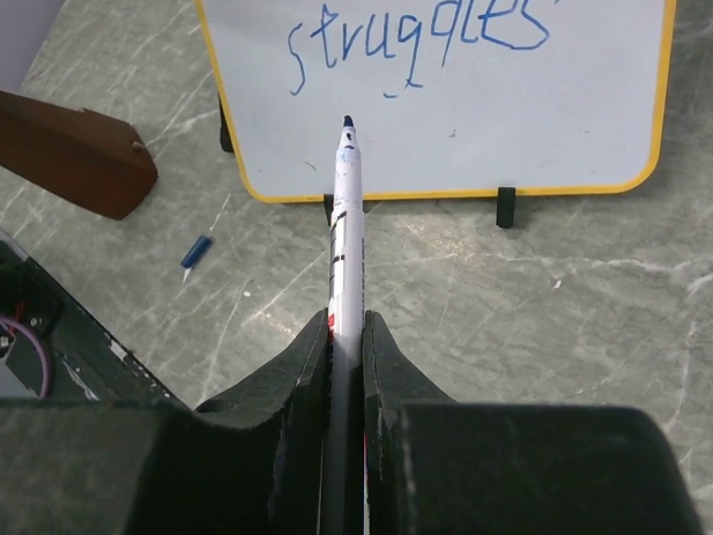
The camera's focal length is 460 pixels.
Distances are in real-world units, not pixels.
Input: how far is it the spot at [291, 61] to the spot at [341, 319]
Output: roughly 317 mm
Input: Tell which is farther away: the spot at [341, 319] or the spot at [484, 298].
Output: the spot at [484, 298]
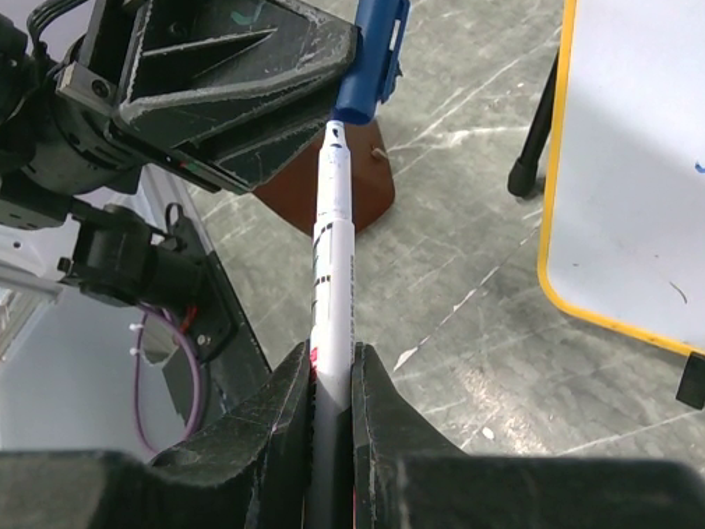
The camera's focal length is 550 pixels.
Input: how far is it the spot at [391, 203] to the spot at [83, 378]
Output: roughly 501 mm
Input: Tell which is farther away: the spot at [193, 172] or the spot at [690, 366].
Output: the spot at [690, 366]
